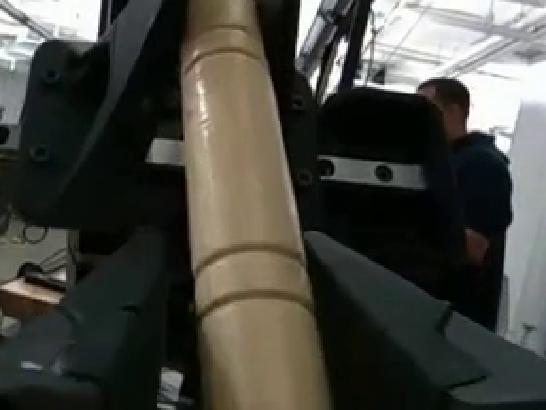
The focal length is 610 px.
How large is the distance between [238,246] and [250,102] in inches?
1.18

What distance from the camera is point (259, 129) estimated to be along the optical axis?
103 millimetres

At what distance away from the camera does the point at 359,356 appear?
0.080 m

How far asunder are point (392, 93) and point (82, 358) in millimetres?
177

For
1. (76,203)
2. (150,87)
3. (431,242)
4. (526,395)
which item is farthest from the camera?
(431,242)

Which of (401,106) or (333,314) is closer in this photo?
(333,314)

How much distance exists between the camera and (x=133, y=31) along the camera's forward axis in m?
0.129

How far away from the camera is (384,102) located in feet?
0.710

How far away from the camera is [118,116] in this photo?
0.440 feet

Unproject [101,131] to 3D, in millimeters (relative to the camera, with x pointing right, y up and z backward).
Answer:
(-40, 17, -137)

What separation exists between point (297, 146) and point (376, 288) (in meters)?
0.109

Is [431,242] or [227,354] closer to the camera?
[227,354]

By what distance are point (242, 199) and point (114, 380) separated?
0.038 meters

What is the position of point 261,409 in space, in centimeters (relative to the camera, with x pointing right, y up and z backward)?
(-0.2, -2.5, -7.7)

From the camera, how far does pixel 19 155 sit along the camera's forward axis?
159 millimetres

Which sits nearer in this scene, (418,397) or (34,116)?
(418,397)

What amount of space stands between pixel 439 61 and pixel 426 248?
5.401m

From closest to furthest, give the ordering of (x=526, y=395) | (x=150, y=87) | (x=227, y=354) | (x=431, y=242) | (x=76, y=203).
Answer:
(x=526, y=395)
(x=227, y=354)
(x=150, y=87)
(x=76, y=203)
(x=431, y=242)

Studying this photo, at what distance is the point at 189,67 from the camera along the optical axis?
11.6 centimetres

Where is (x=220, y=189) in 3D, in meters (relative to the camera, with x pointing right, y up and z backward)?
(-0.008, 0.002, -0.095)

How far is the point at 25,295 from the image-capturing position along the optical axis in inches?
63.74

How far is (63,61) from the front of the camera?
170 mm
